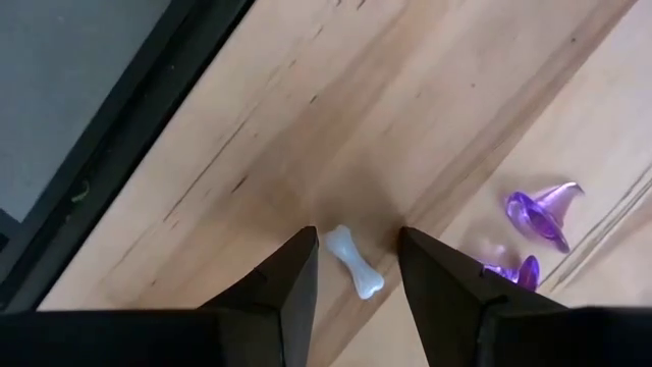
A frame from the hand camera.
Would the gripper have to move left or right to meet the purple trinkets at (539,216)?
Pretty sure it's right.
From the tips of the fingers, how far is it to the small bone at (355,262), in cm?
Something like 0.8 centimeters.
